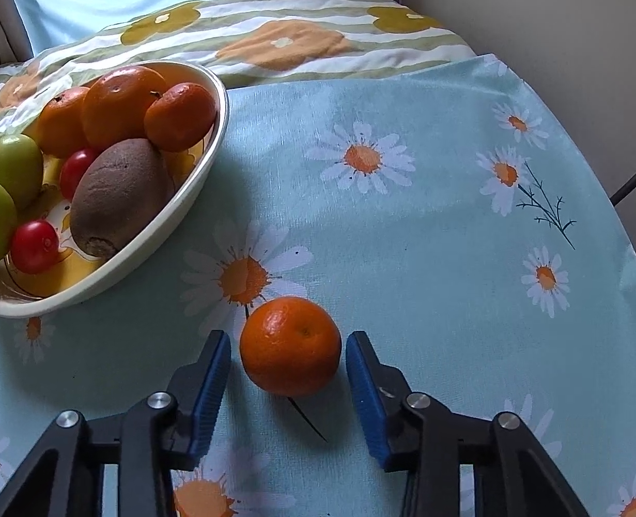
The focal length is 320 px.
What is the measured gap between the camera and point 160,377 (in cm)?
11.8

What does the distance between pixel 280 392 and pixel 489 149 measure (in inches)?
7.79

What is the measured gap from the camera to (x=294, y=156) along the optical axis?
17.6cm

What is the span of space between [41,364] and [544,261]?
11.17 inches

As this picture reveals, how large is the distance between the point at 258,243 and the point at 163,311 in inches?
2.19

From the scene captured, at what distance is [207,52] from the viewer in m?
0.58

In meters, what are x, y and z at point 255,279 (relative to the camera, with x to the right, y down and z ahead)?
(-0.028, 0.010, 0.141)

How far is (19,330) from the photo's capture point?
0.12 metres

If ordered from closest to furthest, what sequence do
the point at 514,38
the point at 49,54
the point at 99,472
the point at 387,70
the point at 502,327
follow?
the point at 99,472 → the point at 502,327 → the point at 387,70 → the point at 514,38 → the point at 49,54

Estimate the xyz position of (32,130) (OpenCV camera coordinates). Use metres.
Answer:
(-0.221, -0.103, 0.157)

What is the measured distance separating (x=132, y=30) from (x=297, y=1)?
0.51 m

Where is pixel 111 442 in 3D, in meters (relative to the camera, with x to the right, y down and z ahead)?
(-0.051, 0.047, 0.058)

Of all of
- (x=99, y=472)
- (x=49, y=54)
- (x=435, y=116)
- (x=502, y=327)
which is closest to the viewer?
(x=99, y=472)

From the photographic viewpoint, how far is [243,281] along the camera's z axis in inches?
5.53

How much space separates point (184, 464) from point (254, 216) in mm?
119

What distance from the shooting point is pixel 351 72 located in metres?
0.52

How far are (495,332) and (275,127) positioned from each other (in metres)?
0.17

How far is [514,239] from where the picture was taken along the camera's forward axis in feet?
0.51

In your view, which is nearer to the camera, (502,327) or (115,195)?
(115,195)

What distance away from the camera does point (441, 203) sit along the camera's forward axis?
163 mm

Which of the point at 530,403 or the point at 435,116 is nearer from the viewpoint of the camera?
the point at 530,403

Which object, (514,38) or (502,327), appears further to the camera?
(514,38)

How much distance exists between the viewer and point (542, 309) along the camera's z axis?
136 mm
